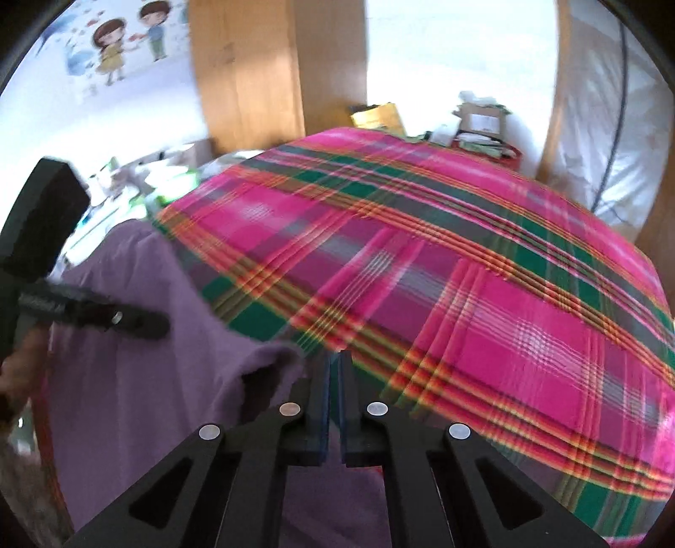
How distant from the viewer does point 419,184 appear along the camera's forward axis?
0.980 feet

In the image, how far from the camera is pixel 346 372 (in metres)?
0.103

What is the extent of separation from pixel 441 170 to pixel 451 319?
26.5cm

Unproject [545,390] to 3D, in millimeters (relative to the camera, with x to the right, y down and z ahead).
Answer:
(138, 67, 120)

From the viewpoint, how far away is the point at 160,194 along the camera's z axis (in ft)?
1.832

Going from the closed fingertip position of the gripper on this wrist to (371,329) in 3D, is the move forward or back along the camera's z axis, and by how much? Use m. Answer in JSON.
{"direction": "forward", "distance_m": 0.036}

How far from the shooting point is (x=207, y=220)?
269 millimetres

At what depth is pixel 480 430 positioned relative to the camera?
0.114m

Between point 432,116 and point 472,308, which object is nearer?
point 472,308

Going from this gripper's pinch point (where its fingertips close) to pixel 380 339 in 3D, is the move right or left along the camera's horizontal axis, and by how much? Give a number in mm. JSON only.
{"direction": "right", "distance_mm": 26}

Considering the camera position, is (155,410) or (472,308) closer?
(155,410)

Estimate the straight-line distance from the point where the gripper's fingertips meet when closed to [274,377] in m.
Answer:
0.036

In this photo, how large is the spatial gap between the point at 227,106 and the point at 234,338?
1406 mm

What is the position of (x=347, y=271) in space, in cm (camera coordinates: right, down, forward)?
(0.8, -1.4, 20.0)

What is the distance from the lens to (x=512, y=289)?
0.585 feet

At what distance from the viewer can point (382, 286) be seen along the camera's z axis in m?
0.189

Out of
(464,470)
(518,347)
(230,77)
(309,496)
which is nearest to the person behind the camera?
(464,470)

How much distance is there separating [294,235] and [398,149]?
29.1cm

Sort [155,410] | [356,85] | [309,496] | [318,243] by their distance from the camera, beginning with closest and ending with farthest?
[309,496]
[155,410]
[318,243]
[356,85]

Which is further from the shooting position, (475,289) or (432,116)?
(432,116)

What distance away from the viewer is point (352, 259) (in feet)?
0.686

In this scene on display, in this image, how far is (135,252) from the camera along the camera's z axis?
0.191m

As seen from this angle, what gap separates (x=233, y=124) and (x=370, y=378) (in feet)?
4.715

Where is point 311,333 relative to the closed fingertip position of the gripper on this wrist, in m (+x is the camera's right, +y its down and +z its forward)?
(-0.018, -0.008, 0.037)

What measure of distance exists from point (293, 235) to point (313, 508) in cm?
21.3

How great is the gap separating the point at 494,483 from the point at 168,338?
19.0 cm

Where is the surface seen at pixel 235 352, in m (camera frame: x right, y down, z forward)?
(-0.059, 0.036, 0.138)
